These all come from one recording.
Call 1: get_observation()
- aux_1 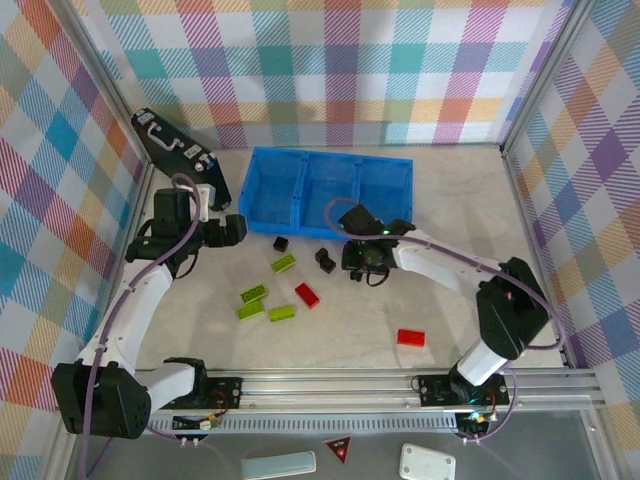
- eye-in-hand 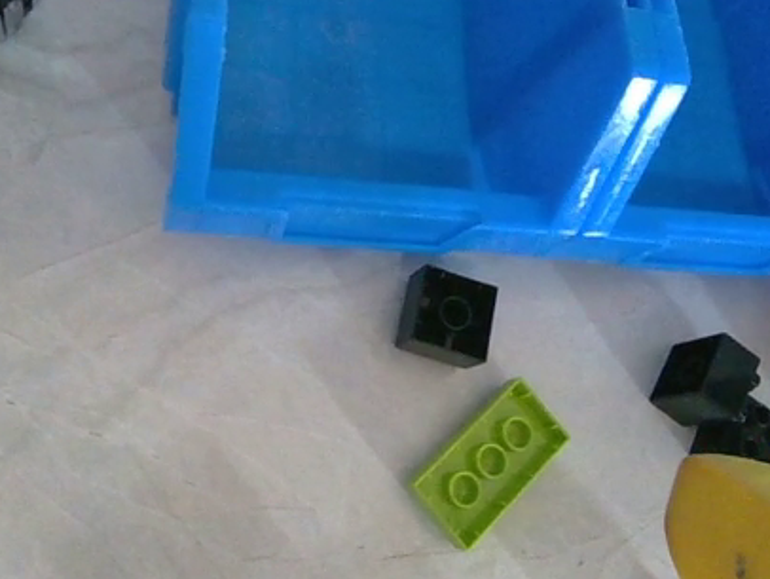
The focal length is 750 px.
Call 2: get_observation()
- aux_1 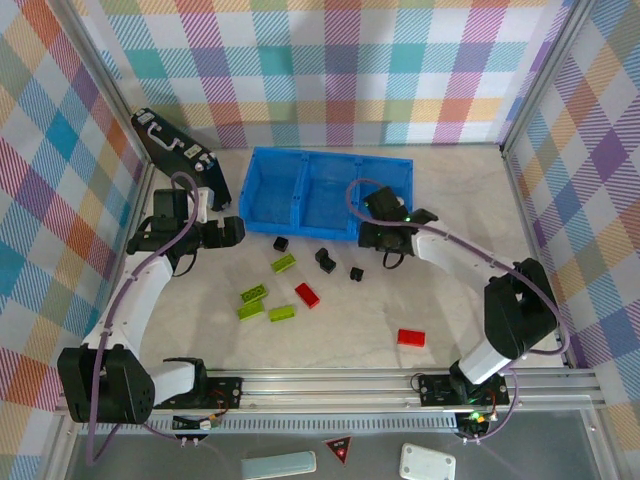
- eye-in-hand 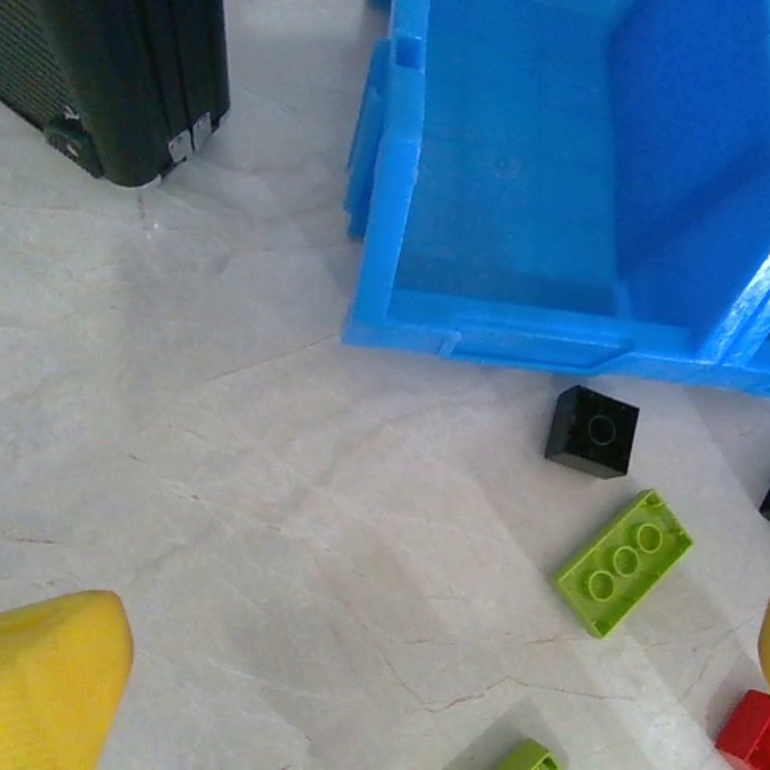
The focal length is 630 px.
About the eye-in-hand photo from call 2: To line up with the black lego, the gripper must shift right.
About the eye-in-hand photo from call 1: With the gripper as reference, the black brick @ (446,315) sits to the right.
